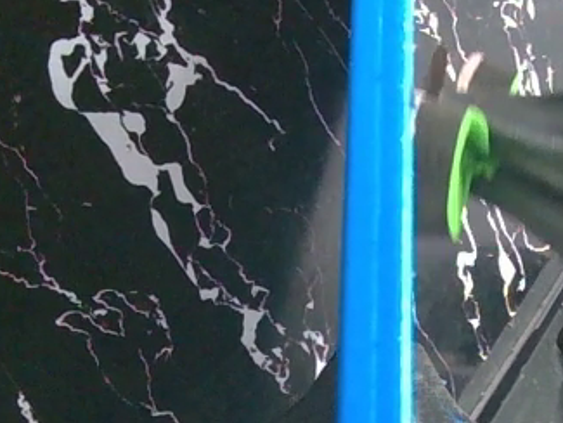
what depth is the surface at (49,127) at Answer: About 8.7 inches.
what is distance of the surface at (37,52) to the camera Answer: About 8.7 inches.
The surface at (232,231) to the surface at (132,363), how far? Answer: About 2.3 inches.
What's the distance from my viewpoint to the surface at (90,385)? Answer: About 8.6 inches.
The surface at (232,231) is how far from the camera? Answer: About 10.4 inches.
Tell me the distance between the surface at (49,127) and the surface at (160,144). Answer: About 1.4 inches.
